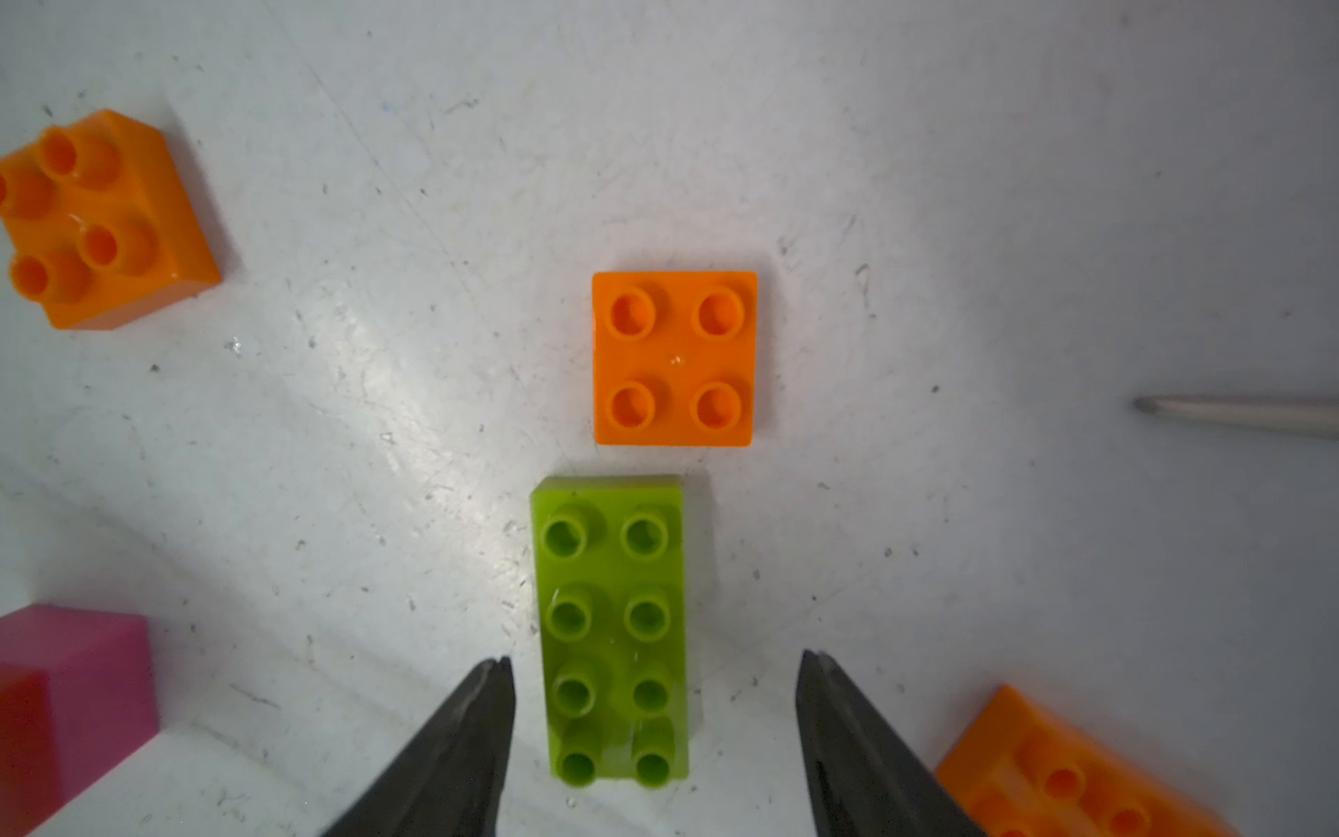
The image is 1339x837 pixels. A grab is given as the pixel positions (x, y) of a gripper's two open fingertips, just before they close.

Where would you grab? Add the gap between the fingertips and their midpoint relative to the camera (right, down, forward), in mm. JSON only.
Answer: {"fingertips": [[545, 361], [802, 362]], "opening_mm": 53, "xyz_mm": [4, -11, 98]}

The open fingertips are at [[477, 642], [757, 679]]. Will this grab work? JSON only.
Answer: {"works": true}

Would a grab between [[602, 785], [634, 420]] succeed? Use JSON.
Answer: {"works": false, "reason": "blocked"}

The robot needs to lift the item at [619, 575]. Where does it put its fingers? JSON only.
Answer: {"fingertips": [[499, 624], [735, 616]]}

